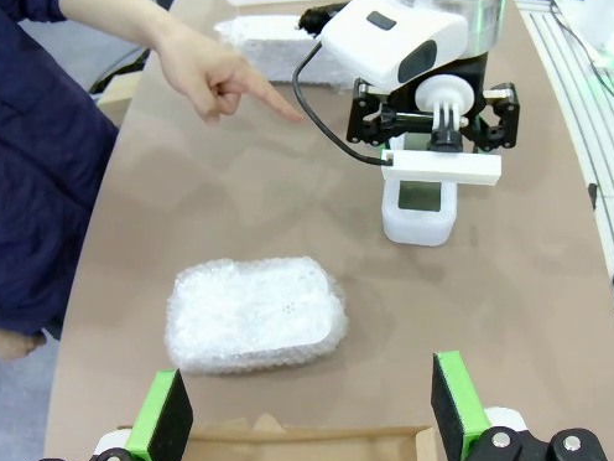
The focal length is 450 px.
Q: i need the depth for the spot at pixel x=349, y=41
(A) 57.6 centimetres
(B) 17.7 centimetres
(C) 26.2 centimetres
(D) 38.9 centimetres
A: C
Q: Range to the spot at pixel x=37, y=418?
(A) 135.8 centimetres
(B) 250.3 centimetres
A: A
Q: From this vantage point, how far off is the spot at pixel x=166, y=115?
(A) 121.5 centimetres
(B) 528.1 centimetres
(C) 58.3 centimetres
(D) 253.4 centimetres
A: C
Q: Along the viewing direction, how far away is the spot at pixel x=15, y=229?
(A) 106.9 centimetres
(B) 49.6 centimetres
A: B
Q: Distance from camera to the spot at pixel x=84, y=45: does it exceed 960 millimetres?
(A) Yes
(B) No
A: A
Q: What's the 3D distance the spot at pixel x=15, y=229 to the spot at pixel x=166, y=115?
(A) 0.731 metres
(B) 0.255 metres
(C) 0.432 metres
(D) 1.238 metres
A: B
